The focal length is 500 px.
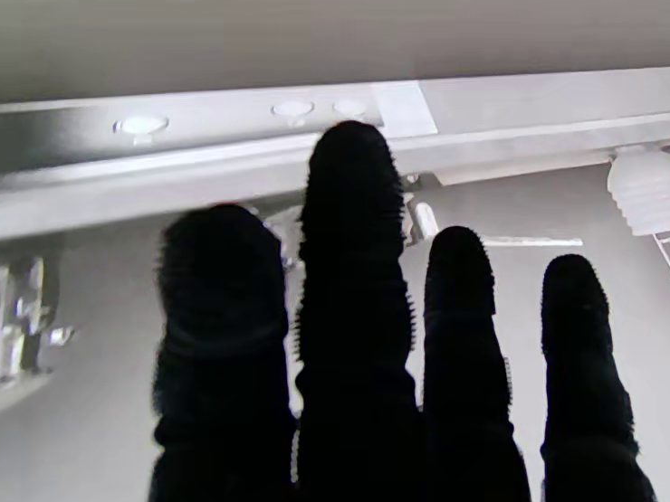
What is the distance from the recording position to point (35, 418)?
0.290 metres

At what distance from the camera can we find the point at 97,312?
1.024 ft

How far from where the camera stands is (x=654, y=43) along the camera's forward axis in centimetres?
39.4

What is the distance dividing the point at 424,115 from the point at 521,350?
20.1 centimetres

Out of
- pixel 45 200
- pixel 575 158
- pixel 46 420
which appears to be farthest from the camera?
pixel 575 158

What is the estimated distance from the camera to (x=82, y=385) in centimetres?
29.8

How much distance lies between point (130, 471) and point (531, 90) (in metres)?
0.396

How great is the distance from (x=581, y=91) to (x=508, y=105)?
7.8cm

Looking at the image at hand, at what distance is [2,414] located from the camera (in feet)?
0.948

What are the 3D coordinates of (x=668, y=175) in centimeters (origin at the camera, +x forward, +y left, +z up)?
(38.6, -29.4, 6.6)

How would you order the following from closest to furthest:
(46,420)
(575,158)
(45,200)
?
1. (46,420)
2. (45,200)
3. (575,158)

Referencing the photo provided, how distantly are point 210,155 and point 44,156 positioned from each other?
97 millimetres

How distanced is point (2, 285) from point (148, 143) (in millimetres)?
117

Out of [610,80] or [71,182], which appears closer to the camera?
[71,182]

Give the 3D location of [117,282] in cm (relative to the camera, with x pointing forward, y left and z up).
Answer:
(31.9, 12.2, -1.7)

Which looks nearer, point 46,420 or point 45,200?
point 46,420

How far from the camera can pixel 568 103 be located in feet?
1.336

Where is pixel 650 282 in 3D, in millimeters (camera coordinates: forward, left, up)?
(354, -249, -26)

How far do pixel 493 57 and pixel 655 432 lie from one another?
1.024ft

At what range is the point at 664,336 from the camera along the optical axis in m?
0.339

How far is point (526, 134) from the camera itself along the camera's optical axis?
1.292 ft

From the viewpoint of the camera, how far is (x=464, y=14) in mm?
328

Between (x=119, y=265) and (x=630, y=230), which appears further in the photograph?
(x=630, y=230)
